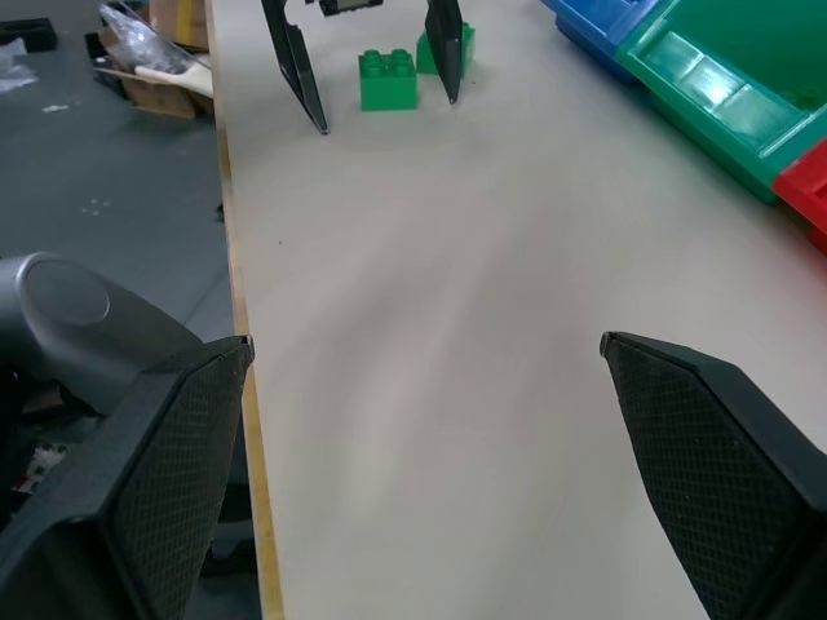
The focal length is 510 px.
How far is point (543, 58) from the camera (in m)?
0.325
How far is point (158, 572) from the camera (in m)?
0.061
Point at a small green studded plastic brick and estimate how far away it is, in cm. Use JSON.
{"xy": [385, 74], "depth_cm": 27.6}
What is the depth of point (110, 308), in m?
0.356
